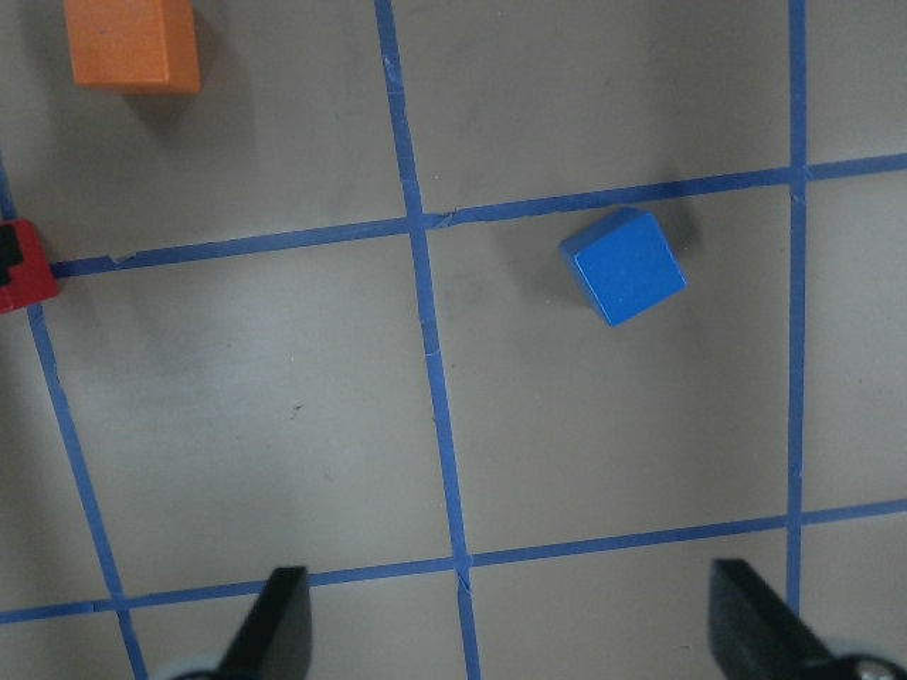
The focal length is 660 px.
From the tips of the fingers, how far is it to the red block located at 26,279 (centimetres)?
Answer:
35.7
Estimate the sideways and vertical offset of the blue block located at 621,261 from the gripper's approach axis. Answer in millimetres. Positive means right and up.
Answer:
+78, +78
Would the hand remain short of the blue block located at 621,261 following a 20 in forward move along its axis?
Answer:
No
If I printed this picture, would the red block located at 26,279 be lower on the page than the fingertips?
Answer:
No
